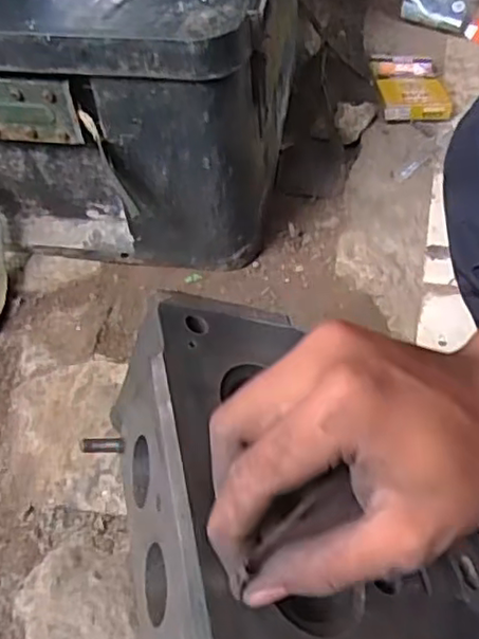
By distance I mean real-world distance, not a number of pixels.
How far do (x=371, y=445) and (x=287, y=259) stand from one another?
14.90 inches

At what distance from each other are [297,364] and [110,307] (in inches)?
13.87

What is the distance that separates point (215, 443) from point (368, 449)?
60 millimetres

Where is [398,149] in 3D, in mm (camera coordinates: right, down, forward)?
(159, -171, 674)

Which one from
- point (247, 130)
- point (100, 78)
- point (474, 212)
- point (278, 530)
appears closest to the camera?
point (278, 530)

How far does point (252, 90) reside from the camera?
489mm

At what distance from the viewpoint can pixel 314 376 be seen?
24.9 cm

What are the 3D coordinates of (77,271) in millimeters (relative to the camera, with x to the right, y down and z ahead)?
(-146, -44, 611)

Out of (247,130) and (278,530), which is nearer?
(278,530)

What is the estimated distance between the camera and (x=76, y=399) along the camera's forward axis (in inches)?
19.82

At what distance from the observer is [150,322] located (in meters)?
0.341

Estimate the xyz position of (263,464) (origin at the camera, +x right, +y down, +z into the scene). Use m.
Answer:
(0.009, 0.051, 0.241)

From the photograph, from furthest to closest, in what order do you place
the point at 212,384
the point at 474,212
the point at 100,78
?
the point at 100,78, the point at 474,212, the point at 212,384

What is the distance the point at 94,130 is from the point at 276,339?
23.2cm

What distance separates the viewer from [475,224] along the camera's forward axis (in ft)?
1.270

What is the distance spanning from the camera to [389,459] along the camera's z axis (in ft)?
0.775

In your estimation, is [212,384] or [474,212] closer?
[212,384]

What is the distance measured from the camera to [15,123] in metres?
0.499

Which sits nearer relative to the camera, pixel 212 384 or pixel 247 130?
pixel 212 384

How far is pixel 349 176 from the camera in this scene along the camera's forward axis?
0.648m

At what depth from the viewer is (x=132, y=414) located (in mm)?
350

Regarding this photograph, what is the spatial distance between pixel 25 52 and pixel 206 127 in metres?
0.128

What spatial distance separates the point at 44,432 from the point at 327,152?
0.396 metres
